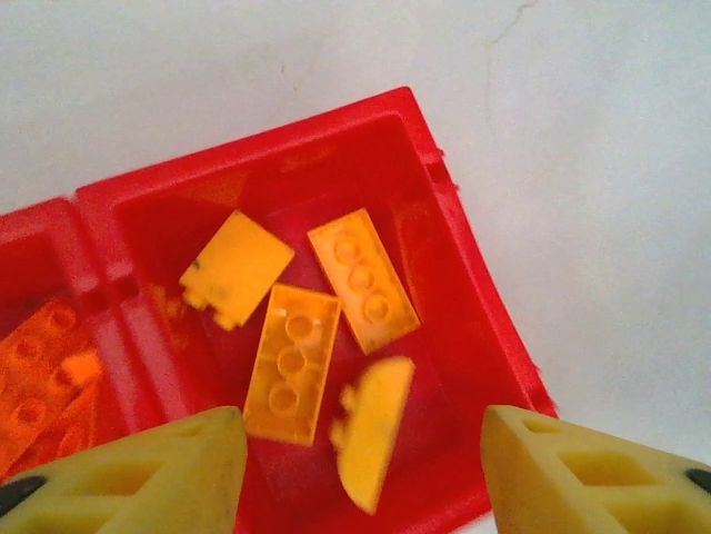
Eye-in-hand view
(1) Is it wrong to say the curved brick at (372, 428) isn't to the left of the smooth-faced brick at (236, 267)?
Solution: no
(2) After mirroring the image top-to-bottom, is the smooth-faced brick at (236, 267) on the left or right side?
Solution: left
